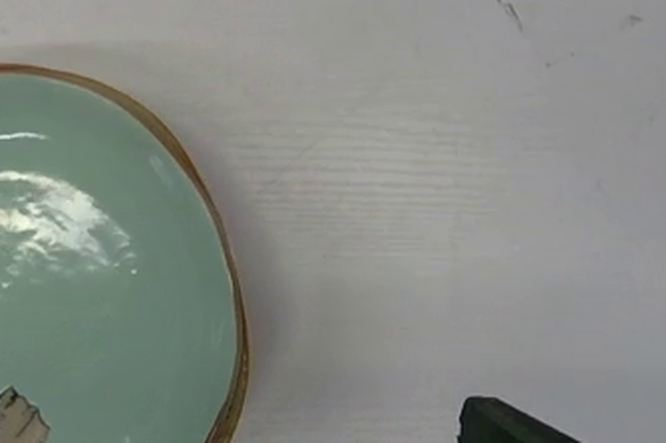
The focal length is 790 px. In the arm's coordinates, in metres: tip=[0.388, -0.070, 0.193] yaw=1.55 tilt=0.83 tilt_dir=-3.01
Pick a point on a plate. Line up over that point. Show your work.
Plate: at (6, 235)
Spot straight below the gripper: (305, 334)
Offset right in the picture ≈ -0.116 m
Offset up in the picture ≈ 0.045 m
Picture right, in the arm's axes = (cos(yaw), sin(yaw)) = (cos(1.55), sin(1.55)) = (0.021, 1.000)
Picture up, in the arm's axes = (-sin(yaw), cos(yaw)) = (-1.000, 0.021)
Move = offset right × picture right + offset up × picture up = -0.116 × (0.021, 1.000) + 0.045 × (-1.000, 0.021) = (-0.047, -0.115) m
Goal = tip + move = (0.388, -0.070) + (-0.047, -0.115) = (0.341, -0.185) m
Length of the move = √((-0.047)² + (-0.115)²) = 0.124 m
Lined up to begin with (within 0.02 m)? 0.124 ≥ 0.02, so no
